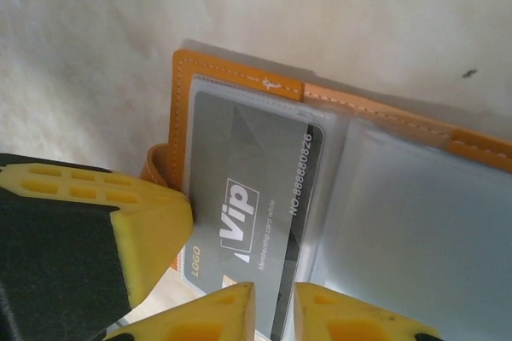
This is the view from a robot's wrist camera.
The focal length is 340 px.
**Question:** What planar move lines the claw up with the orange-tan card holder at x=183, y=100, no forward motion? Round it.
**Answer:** Roughly 4 centimeters to the left and 4 centimeters up.

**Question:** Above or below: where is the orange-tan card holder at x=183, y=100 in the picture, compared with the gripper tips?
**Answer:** The orange-tan card holder at x=183, y=100 appears above the gripper tips in the picture.

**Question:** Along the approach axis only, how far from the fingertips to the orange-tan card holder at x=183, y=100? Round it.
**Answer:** About 6 centimeters along the axis.

